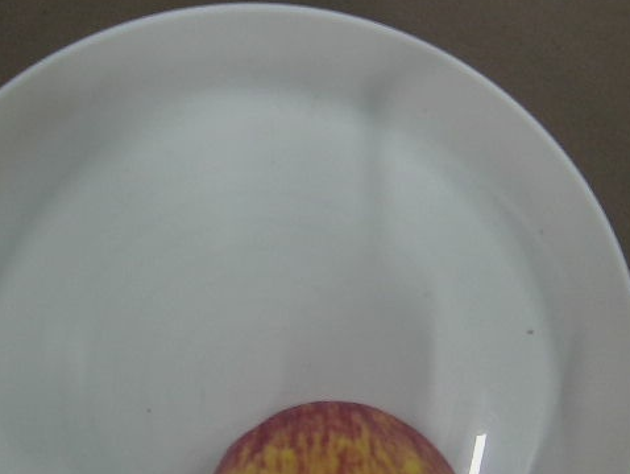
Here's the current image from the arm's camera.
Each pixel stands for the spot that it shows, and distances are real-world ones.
The spot at pixel (9, 234) and the spot at pixel (497, 139) are 12.0 cm apart.
The distance separating the spot at pixel (309, 440) and the spot at pixel (406, 473) is roughly 2.3 cm.
The camera is separated from the spot at pixel (571, 123) by 16.4 cm.
The depth of the spot at pixel (309, 440) is 13.9 cm.
Judging by eye, the spot at pixel (418, 145) is 15.4 cm from the camera.
In this image, the depth of the spot at pixel (287, 362) is roughly 15.7 cm.
